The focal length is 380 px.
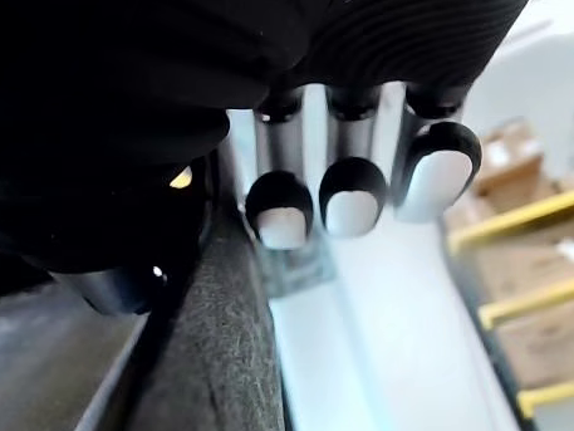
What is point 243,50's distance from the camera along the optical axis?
0.061 m

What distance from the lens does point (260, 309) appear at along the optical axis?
0.097m

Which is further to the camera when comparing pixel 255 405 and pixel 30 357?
pixel 30 357

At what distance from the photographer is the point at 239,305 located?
0.278 ft

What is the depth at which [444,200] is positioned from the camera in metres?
0.125

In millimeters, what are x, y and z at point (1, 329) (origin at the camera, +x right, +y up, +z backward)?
(-113, -46, -151)

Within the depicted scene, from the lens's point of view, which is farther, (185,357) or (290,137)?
(290,137)

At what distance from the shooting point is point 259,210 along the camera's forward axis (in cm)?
11.9

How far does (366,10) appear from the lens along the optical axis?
0.068 meters

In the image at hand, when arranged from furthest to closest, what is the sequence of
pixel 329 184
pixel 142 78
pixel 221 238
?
pixel 329 184 > pixel 221 238 > pixel 142 78

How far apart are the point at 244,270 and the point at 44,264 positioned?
0.044 meters

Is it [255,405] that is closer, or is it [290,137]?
[255,405]

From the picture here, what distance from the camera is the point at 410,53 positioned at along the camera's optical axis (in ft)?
0.260

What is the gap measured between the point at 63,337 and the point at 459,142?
0.147m

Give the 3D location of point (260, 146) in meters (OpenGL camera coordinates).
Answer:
(-0.008, 0.021, -0.119)

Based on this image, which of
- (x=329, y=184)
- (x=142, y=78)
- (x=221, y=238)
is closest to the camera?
(x=142, y=78)

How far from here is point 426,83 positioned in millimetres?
90

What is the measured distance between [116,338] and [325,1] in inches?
4.92

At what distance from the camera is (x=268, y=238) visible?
0.415 feet

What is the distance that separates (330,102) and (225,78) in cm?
5.5

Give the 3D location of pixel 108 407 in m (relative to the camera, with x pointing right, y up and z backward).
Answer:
(-0.024, -0.026, -0.050)
